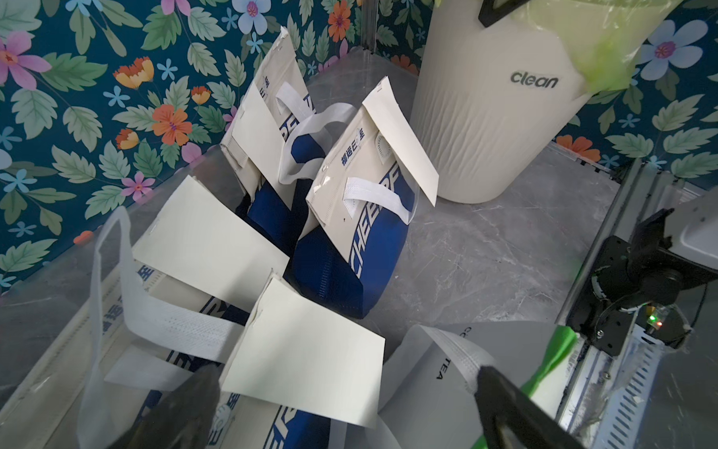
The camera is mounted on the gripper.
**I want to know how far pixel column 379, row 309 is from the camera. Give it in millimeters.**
437

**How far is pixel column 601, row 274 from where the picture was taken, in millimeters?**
441

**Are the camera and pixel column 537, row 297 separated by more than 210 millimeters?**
Yes.

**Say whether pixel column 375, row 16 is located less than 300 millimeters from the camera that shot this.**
No.

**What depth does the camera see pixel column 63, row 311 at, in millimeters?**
430

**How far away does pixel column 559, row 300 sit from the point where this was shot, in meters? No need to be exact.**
0.45

